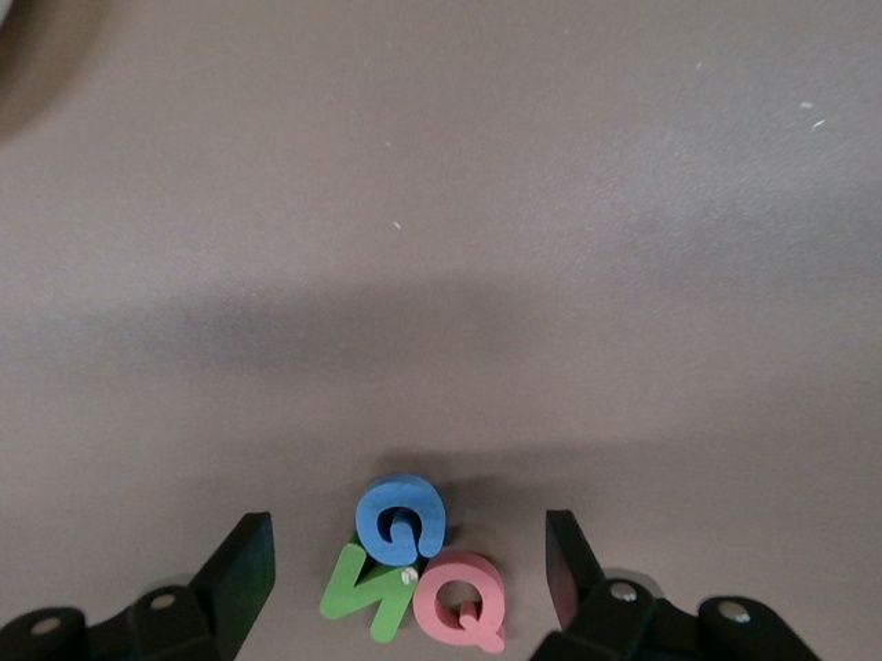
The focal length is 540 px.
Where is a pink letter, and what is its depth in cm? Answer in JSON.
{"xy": [476, 625], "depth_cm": 19.0}
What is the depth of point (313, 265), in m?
0.187
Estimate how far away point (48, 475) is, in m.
0.207
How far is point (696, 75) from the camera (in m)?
0.168
